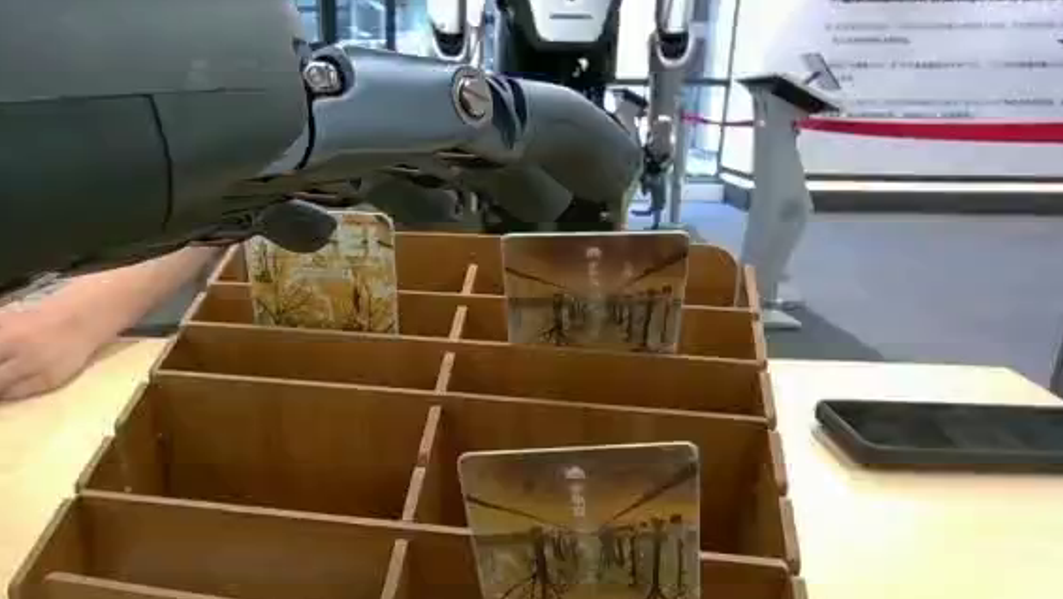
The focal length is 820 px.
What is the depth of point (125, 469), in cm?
25.1
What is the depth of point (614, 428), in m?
0.24
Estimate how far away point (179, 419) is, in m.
0.27
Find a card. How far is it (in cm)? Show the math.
Position in the image: (580, 511)
Edge pixels: (475, 548), (698, 548)
Size in pixels = 698 - 475 = 223 px
Real size ≈ 5.1 cm
Distance from the camera = focal length * real size / size in pixels = 820 * 5.1 / 223 = 18.8 cm
